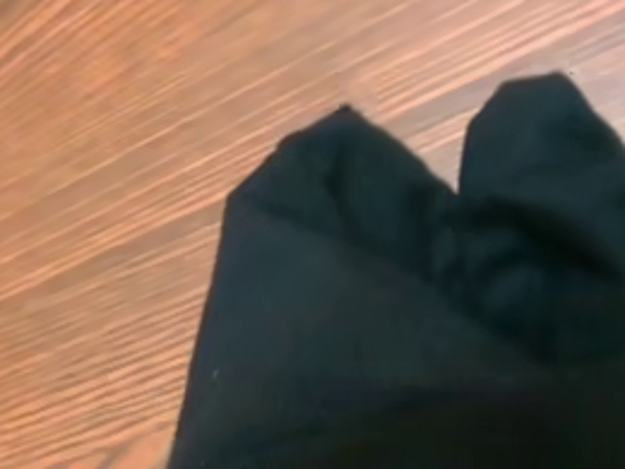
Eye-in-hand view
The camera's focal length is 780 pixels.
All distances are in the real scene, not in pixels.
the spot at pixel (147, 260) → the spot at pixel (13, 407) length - 99 millimeters.
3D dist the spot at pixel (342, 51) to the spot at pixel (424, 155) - 62 millimeters.
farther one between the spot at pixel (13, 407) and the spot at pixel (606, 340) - The spot at pixel (13, 407).
